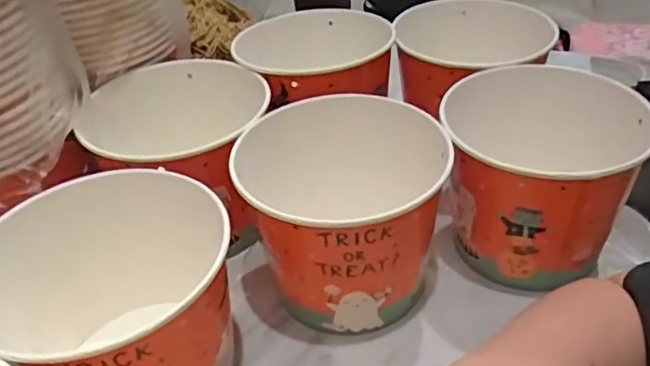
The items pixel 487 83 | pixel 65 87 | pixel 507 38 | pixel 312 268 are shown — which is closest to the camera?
pixel 312 268

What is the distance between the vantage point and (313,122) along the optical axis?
0.500 meters

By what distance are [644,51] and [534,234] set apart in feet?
2.756

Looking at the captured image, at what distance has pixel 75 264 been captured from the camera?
0.441 metres

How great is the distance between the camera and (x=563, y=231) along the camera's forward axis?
0.438 metres

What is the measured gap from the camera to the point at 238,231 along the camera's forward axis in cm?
52.8

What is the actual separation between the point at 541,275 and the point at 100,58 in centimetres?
43.0

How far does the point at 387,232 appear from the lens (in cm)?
39.7

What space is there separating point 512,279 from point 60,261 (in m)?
0.355

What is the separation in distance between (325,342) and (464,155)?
0.597 feet

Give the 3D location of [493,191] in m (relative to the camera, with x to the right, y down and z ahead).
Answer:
(0.127, 0.007, 0.438)

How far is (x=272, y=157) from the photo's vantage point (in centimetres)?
50.8

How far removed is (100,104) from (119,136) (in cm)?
3.4

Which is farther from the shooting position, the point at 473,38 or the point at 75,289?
the point at 473,38

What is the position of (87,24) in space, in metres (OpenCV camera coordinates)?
(-0.207, -0.138, 0.525)

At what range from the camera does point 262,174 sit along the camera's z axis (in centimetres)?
50.8

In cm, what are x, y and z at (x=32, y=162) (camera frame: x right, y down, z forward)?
(-21.7, -1.5, 44.8)

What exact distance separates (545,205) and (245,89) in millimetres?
314

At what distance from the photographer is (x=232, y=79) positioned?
586 mm

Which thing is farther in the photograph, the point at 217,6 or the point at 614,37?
the point at 614,37

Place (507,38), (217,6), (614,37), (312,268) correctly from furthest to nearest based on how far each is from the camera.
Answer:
1. (614,37)
2. (217,6)
3. (507,38)
4. (312,268)

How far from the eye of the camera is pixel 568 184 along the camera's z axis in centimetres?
40.6
